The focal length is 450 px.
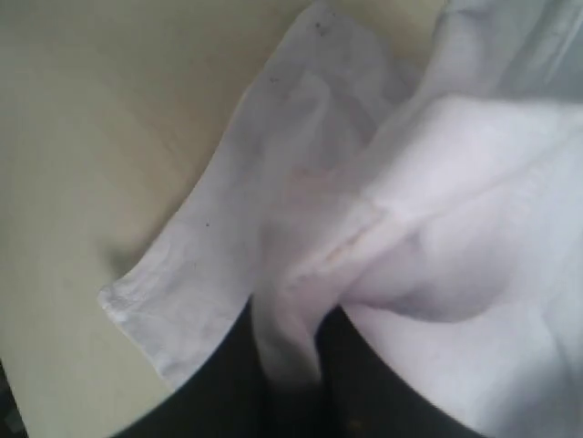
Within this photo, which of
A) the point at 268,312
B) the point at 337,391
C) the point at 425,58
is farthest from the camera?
the point at 425,58

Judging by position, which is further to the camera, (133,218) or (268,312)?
(133,218)

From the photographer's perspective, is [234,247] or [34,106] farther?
[34,106]

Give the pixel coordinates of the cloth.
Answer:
(383, 229)

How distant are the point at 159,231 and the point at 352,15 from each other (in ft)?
0.567

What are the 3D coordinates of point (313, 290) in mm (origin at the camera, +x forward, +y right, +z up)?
(105, 6, -21)

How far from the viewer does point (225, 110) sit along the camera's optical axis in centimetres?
28.0

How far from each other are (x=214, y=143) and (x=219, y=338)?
11.5 centimetres

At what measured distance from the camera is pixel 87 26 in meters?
0.364

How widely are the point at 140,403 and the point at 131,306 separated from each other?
0.180ft

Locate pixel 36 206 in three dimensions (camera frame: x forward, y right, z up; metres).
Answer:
(0.329, -0.184, -0.004)

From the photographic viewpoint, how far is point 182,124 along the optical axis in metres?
0.291

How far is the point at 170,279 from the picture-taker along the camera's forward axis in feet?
0.860

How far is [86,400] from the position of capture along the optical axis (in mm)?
274

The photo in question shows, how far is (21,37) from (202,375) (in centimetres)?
42.6

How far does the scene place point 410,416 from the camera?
0.066 meters

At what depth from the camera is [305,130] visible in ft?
0.821

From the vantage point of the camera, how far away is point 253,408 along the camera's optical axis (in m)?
0.071
